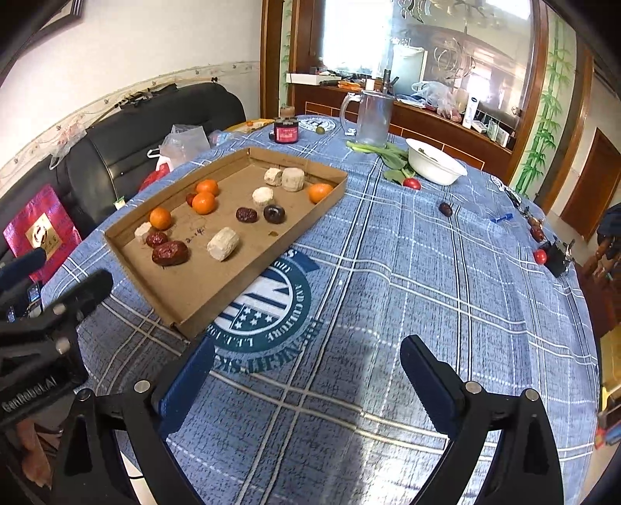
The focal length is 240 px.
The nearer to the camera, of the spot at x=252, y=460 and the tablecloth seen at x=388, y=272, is the spot at x=252, y=460.
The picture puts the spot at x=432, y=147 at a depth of 18.1 in.
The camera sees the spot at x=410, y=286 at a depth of 9.8 in.
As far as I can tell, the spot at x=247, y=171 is 15.7 in from the camera.
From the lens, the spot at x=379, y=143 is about 19.5 in away.
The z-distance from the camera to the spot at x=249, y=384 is 6.7 in.
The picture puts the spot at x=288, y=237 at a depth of 9.9 in.
